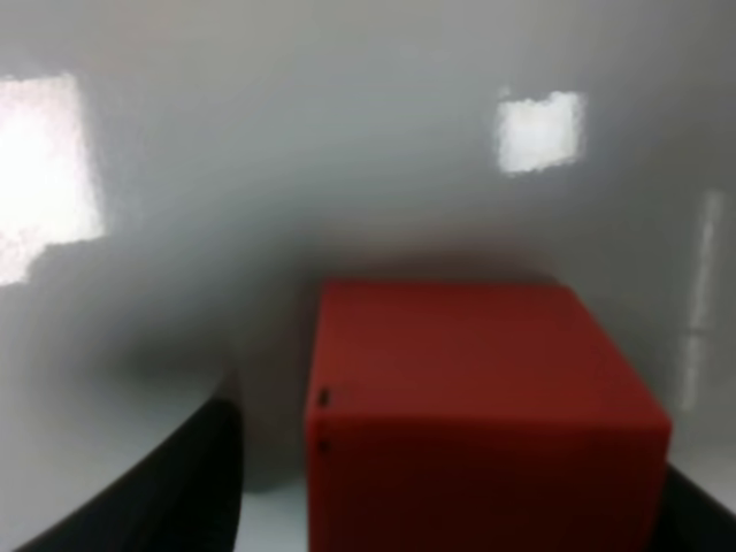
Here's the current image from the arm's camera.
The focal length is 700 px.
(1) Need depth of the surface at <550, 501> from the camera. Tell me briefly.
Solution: Maybe 83 millimeters.
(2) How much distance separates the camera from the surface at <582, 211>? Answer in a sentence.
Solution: I'd say 107 millimeters.
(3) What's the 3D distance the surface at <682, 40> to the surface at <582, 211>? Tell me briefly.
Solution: approx 27 millimeters
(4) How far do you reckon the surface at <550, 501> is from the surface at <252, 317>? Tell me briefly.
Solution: About 55 millimeters, straight-line.
